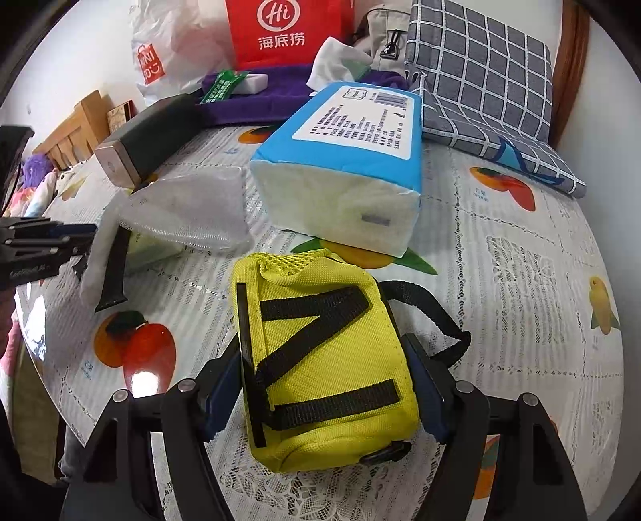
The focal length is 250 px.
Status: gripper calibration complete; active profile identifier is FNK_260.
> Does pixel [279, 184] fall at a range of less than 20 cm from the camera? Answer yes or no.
yes
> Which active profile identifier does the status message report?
The active profile identifier is FNK_260.
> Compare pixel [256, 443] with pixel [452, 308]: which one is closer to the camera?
pixel [256, 443]
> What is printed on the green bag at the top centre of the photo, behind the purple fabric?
The bag is red, with white lettering.
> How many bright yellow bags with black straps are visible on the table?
Only one
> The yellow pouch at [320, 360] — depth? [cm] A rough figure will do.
10 cm
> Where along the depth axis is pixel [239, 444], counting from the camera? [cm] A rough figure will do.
9 cm
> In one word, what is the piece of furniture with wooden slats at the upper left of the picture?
Chair
